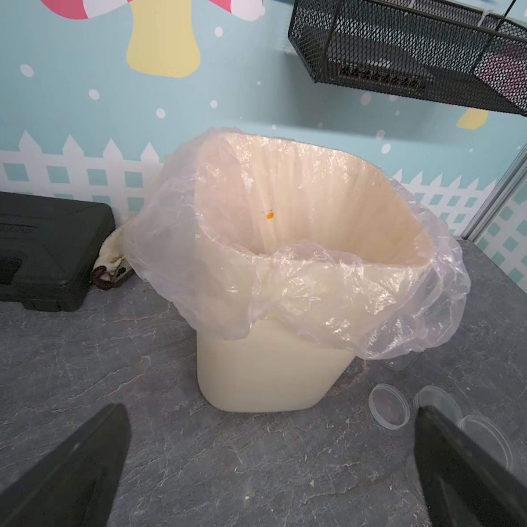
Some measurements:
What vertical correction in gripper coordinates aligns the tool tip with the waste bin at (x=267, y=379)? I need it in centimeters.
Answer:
down: 15 cm
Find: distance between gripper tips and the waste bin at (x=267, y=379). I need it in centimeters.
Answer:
21 cm
